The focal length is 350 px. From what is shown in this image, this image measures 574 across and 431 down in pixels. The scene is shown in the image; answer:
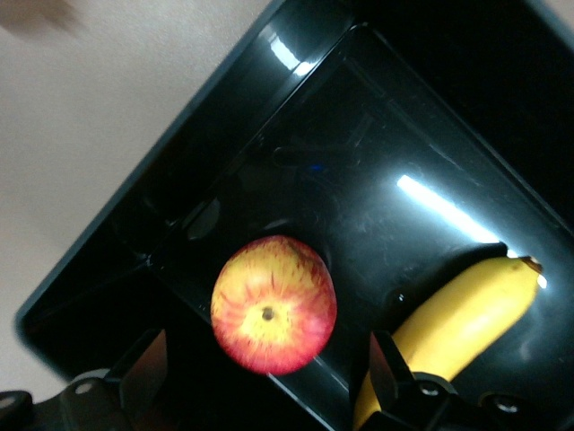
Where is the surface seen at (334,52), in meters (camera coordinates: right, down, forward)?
(0.028, -0.104, 0.215)

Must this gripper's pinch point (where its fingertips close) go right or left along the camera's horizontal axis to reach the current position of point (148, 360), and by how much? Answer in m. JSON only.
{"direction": "left", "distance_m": 0.044}

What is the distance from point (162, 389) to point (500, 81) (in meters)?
0.238

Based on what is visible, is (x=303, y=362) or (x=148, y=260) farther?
(x=148, y=260)

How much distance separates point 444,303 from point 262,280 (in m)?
0.117

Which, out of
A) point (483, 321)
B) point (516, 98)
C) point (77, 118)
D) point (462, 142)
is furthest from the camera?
point (77, 118)

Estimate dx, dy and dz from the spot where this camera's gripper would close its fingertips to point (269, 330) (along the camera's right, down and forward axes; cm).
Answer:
(0.0, -0.6, 1.2)

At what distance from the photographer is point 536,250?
22.6cm

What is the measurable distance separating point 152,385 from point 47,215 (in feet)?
0.607

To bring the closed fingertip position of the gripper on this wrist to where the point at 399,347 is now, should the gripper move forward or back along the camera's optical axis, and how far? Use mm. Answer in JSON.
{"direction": "forward", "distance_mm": 53}

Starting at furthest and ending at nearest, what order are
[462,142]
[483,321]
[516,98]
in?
1. [462,142]
2. [483,321]
3. [516,98]

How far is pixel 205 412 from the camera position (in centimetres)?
20.7

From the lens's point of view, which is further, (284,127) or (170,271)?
(170,271)

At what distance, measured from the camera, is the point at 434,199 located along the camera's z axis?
0.742 ft

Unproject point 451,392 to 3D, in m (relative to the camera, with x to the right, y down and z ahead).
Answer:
(0.050, 0.053, 0.106)

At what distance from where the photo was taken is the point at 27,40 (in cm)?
23.3

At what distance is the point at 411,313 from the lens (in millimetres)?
241

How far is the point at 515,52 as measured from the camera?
140mm

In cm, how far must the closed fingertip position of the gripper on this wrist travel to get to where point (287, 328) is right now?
1.6

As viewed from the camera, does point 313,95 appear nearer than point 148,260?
Yes

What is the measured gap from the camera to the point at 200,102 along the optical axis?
0.130 meters

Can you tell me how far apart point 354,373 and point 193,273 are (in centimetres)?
13.8

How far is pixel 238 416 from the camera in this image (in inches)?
8.72

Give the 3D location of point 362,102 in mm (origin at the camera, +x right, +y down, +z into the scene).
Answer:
(46, -74, 219)

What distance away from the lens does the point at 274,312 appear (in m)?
0.175

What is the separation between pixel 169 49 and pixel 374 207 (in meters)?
0.170

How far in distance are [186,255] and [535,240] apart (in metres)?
0.237
